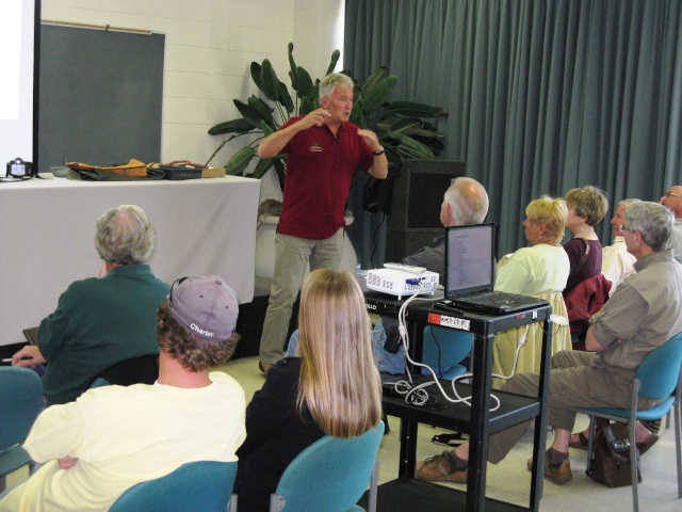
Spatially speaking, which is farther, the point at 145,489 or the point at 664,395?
the point at 664,395

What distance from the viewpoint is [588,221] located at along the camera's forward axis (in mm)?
4297

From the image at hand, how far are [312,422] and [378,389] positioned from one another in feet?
0.71

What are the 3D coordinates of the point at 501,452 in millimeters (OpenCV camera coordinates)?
(630, 773, 3477)

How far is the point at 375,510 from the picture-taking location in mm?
2729

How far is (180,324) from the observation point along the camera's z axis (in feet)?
6.52

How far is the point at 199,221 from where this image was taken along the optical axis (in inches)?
193

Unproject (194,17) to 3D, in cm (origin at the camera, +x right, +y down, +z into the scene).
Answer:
(-108, -175, 650)

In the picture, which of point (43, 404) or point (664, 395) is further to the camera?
point (664, 395)

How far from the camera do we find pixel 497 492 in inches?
142

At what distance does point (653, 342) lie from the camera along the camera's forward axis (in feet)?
11.1

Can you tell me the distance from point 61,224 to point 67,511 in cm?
259

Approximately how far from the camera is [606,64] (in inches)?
218

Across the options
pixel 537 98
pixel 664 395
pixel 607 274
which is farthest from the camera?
pixel 537 98

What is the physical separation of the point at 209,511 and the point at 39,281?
8.60 ft

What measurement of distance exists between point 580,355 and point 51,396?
2169 millimetres

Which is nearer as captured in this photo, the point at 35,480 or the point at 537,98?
the point at 35,480

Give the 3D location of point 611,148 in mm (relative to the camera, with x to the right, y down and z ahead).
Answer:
(1695, -672, 5551)

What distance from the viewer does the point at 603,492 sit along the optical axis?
12.0 feet

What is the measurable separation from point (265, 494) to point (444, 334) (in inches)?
59.8

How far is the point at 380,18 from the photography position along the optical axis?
692cm

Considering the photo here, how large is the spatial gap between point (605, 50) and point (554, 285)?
2.31m

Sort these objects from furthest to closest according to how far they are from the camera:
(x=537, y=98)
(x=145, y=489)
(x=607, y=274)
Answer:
(x=537, y=98)
(x=607, y=274)
(x=145, y=489)
